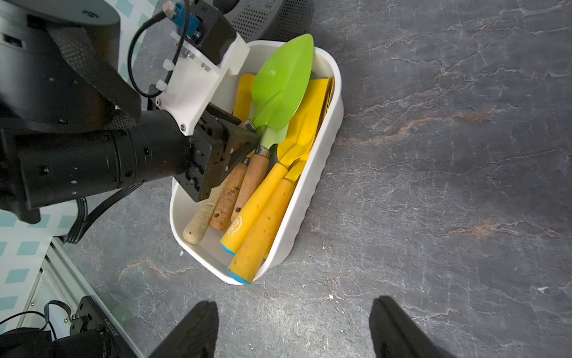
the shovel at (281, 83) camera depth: 265 mm
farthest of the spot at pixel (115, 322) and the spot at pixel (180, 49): the spot at pixel (115, 322)
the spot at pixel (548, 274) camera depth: 186 mm
